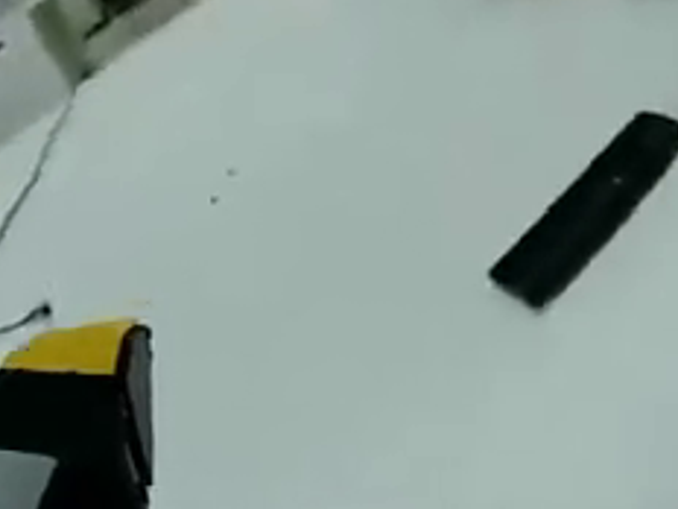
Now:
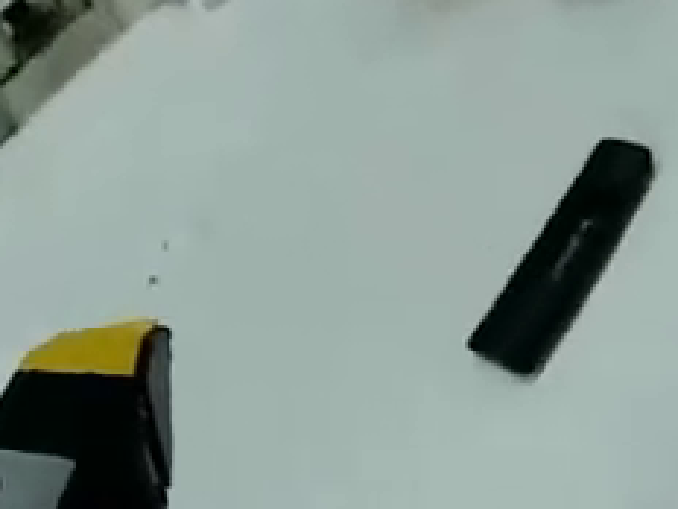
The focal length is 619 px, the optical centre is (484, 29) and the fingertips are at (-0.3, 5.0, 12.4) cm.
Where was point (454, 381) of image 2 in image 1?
[473, 308]
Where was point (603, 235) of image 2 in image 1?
[628, 191]
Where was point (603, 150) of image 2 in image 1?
[639, 121]
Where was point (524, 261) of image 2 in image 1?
[552, 208]
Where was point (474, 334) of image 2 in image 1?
[496, 266]
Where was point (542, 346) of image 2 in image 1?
[557, 282]
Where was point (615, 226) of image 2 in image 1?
[641, 185]
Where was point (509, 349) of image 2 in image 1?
[527, 284]
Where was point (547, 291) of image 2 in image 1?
[569, 236]
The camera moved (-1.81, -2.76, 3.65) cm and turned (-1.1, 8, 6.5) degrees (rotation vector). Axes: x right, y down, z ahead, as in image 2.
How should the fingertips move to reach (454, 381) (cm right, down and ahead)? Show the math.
Same point in image 1: (473, 308)
Lens distortion: too large to triangulate
Estimated depth ≈ 27.8 cm
Right of the camera ≈ -1.5 cm
Down from the camera ≈ 17.8 cm
From the fingertips = (right, down, depth) - fingertips = (-1.5, 17.8, 27.8) - (-0.3, 5.0, 12.4) = (-1.2, 12.8, 15.4) cm
Would the fingertips close on that exact spot? no
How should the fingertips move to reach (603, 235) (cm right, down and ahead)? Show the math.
Same point in image 1: (628, 191)
Lens distortion: small
Without the rotation = (628, 191) rotated by (1.1, -8, -6.5) degrees = (555, 163)
Disparity in y = 163 - 235 = -72 px
Pixels from centre = 163 - 29 = 134 px
Depth = (focal length · move down - pixels from centre · move ahead) / disparity = (619 · (-2.76) - 134 · 3.65) / (-72) = (-1708.44 - 489.1) / (-72) = -2197.54 / (-72) = 30.5 cm
Right of the camera ≈ 6.2 cm
Down from the camera ≈ 10.7 cm
From the fingertips = (right, down, depth) - fingertips = (6.2, 10.7, 30.5) - (-0.3, 5.0, 12.4) = (6.5, 5.7, 18.1) cm
Would the fingertips close on that exact spot? no
